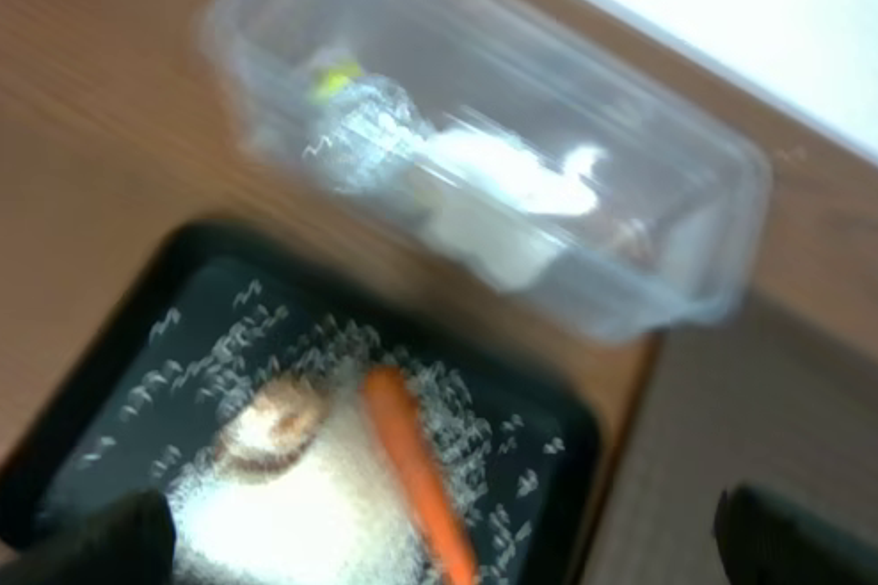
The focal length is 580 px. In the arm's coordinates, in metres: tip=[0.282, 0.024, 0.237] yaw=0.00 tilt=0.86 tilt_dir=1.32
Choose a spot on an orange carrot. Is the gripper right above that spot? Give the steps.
Orange carrot: pixel (415, 463)
Going straight down, the gripper lands at: (319, 527)
Gap right in the picture ~ 0.046 m
Gap up in the picture ~ 0.033 m
Picture right, in the arm's axes = (cos(yaw), sin(yaw)) = (cos(0.00), sin(0.00)) = (1.000, 0.000)
Picture up, in the arm's axes = (-sin(yaw), cos(yaw)) = (0.000, 1.000)
Move = gap right * picture right + gap up * picture up = 0.046 * (1.000, 0.000) + 0.033 * (0.000, 1.000) = (0.046, 0.033) m
Goal = tip + move = (0.282, 0.024) + (0.046, 0.033) = (0.328, 0.057) m
Distance to move = sqrt(0.046**2 + 0.033**2) = 0.057 m
Lined up (within 0.02 m)? 0.057 >= 0.02, so no
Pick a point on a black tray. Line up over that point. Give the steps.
Black tray: pixel (105, 418)
Going straight down, the gripper lands at: (319, 527)
Gap right in the picture ~ -0.116 m
Gap up in the picture ~ 0.053 m
Picture right, in the arm's axes = (cos(yaw), sin(yaw)) = (cos(0.00), sin(0.00)) = (1.000, 0.000)
Picture up, in the arm's axes = (-sin(yaw), cos(yaw)) = (0.000, 1.000)
Move = gap right * picture right + gap up * picture up = -0.116 * (1.000, 0.000) + 0.053 * (0.000, 1.000) = (-0.116, 0.053) m
Goal = tip + move = (0.282, 0.024) + (-0.116, 0.053) = (0.166, 0.077) m
Distance to move = sqrt((-0.116)**2 + 0.053**2) = 0.128 m
Lined up already (within 0.02 m)? 0.128 >= 0.02, so no
